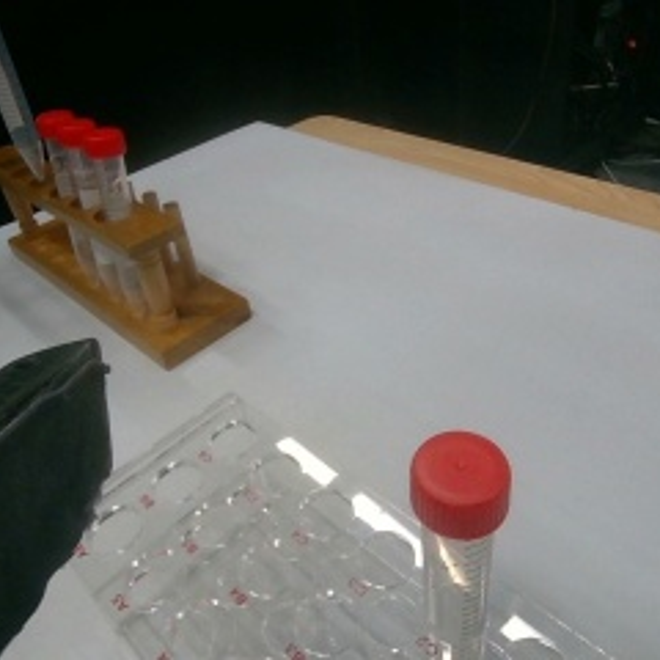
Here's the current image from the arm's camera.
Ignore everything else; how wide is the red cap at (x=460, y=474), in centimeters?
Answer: 2.0 centimeters.
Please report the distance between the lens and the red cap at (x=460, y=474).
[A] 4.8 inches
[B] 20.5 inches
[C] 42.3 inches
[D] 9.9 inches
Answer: [A]
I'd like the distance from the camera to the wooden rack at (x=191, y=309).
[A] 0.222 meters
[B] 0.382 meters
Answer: [B]
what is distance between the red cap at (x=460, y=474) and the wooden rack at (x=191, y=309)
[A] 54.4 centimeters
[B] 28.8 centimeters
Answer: [B]
